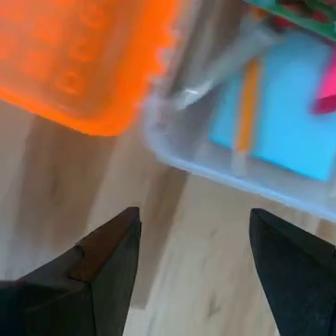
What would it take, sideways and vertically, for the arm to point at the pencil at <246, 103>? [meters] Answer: right 0.031, up 0.034
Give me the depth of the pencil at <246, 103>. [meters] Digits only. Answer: 0.168
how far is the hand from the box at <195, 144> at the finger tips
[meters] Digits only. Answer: 0.071
